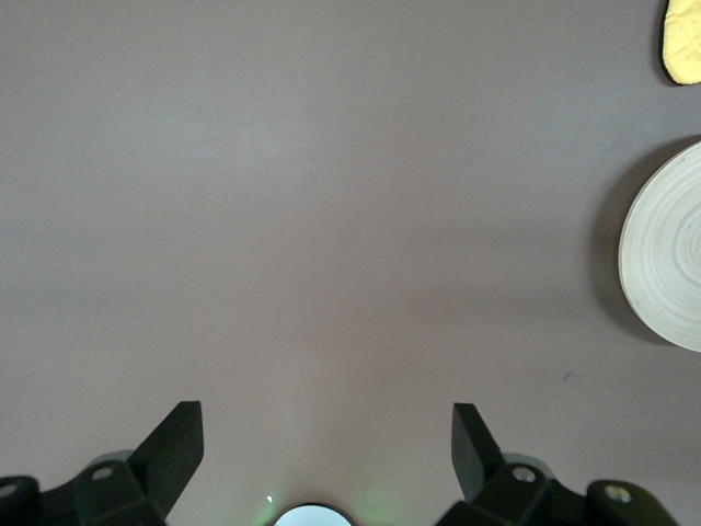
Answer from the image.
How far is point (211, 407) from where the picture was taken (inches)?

About 26 inches

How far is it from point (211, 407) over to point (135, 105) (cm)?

About 46 centimeters

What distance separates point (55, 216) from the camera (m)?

About 0.62 meters

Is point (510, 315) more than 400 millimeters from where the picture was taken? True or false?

True

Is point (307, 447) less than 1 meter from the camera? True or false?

True

